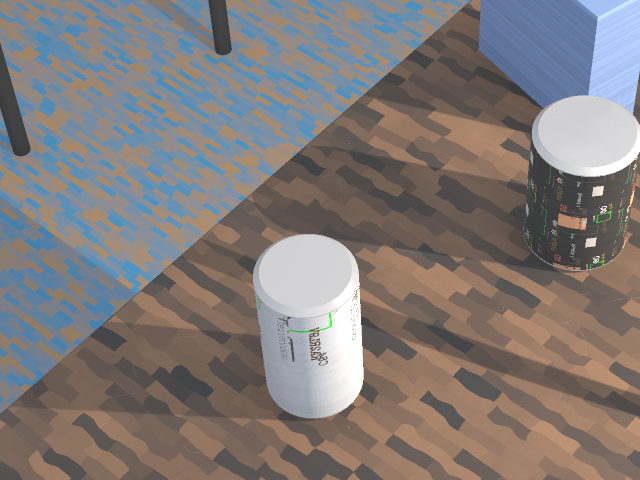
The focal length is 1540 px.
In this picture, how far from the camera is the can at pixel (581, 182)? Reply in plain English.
102.1 cm or so.
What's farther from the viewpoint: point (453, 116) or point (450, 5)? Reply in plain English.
Point (450, 5), by depth.
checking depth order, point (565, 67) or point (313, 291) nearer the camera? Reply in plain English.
That's point (313, 291).
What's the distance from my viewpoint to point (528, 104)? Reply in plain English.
120.5 cm or so.
